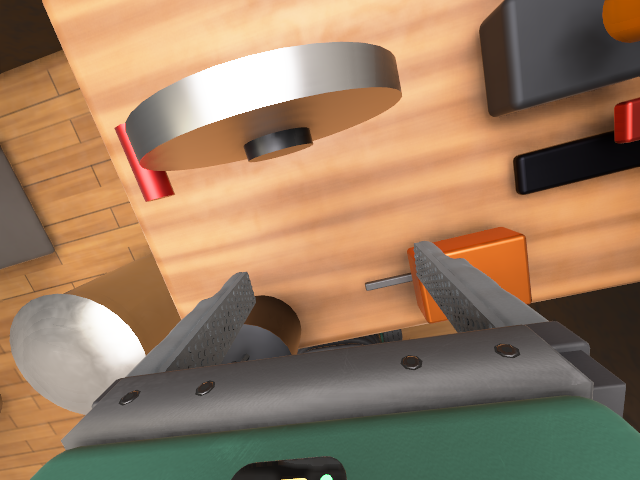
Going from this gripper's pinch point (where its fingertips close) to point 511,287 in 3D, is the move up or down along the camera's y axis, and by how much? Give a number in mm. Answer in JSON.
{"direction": "down", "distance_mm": 26}

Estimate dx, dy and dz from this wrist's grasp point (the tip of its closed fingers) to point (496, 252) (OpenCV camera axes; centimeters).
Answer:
(17.0, -1.0, 9.1)

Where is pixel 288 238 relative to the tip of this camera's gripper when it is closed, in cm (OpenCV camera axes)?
(-4.6, -2.5, 15.3)

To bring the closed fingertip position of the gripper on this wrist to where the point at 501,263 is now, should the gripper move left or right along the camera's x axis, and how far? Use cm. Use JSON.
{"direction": "right", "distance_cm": 17.6}

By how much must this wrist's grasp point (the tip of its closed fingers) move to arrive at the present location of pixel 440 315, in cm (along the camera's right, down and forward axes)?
(12.3, 5.9, 11.2)

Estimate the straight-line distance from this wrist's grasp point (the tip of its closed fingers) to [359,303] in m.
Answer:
0.185

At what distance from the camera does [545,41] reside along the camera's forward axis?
0.227 m

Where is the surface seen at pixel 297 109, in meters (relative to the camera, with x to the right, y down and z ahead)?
(-0.008, -0.046, 0.097)

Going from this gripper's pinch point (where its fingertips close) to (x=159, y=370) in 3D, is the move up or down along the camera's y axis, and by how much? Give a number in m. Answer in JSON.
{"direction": "down", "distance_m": 0.024}

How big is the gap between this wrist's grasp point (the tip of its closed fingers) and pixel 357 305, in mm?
186

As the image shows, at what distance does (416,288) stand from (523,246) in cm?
11.2

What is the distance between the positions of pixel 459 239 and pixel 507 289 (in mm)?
68

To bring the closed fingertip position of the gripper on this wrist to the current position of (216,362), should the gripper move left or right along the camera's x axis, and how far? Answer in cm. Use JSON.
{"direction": "left", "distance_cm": 5.6}

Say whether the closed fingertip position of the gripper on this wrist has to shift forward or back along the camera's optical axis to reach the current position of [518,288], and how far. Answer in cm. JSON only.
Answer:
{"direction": "forward", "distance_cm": 9.9}

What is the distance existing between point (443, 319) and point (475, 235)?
0.322 ft

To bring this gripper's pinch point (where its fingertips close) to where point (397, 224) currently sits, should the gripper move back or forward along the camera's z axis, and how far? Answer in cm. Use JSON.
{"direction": "forward", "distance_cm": 14.0}

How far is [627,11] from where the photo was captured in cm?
17.4

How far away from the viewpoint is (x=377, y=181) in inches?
12.31

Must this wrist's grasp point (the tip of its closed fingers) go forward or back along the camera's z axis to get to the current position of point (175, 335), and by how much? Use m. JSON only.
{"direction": "back", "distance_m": 0.065}

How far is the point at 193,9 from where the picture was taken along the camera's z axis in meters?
0.280
